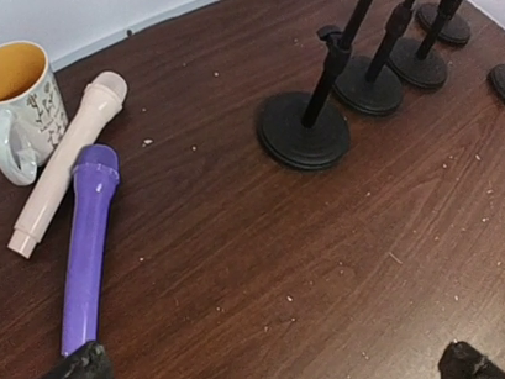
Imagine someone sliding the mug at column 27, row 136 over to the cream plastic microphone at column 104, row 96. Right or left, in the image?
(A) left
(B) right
B
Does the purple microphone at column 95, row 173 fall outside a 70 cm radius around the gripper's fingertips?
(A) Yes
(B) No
B
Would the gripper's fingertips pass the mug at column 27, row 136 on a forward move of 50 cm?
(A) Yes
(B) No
A
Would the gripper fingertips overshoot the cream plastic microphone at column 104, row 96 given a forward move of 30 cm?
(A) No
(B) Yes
A
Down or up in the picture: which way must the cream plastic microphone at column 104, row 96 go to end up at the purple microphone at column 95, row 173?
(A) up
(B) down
B
